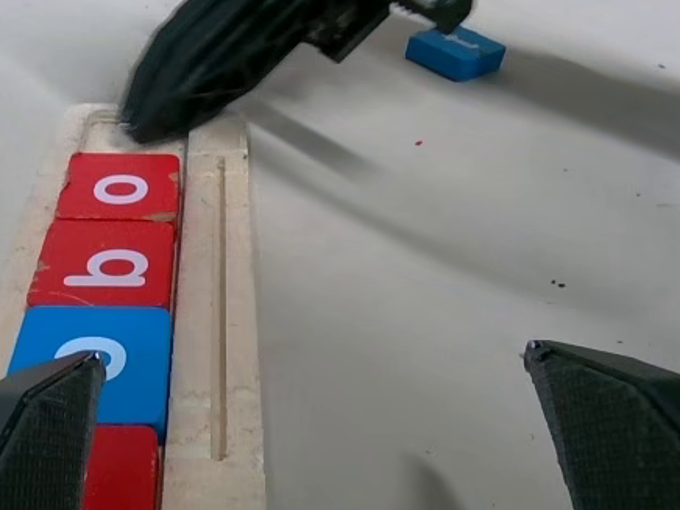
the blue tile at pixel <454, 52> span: 3.9 centimeters.
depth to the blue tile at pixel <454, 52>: 24.8 centimeters.
